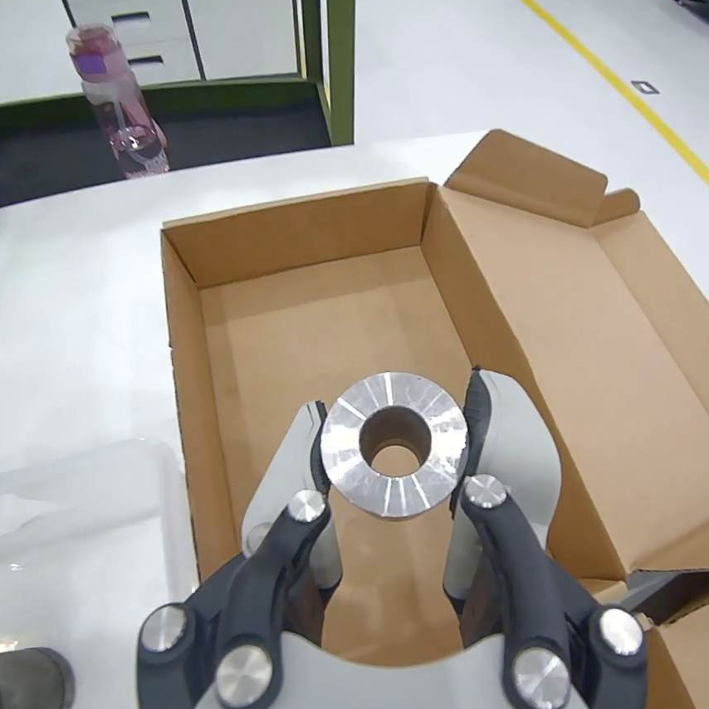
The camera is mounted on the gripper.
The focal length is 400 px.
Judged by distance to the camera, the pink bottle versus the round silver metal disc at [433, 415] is farther.
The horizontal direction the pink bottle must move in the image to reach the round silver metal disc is right.
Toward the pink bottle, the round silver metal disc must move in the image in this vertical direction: up.
